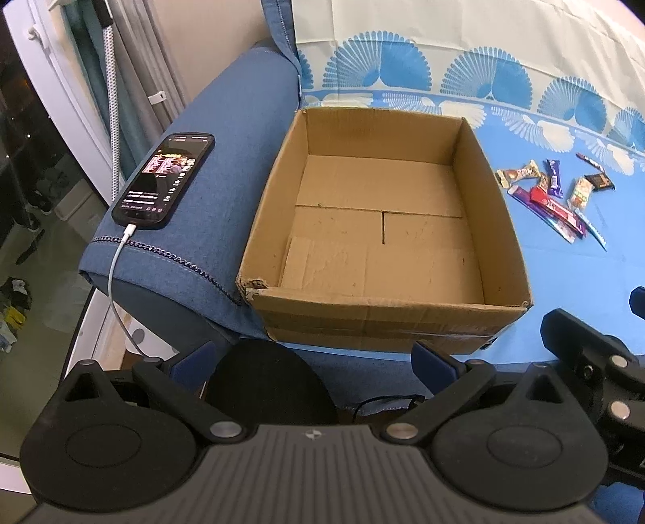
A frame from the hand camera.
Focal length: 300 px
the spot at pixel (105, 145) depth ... 811 millimetres.
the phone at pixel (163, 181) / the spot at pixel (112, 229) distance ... 82 millimetres.
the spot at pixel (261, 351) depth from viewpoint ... 341 millimetres.
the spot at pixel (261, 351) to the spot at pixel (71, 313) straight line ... 976 millimetres.
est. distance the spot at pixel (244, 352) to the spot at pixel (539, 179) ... 653 millimetres.
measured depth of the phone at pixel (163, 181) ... 309 millimetres.
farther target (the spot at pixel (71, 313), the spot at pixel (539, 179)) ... The spot at pixel (71, 313).
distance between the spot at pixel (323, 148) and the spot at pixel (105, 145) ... 854 millimetres.
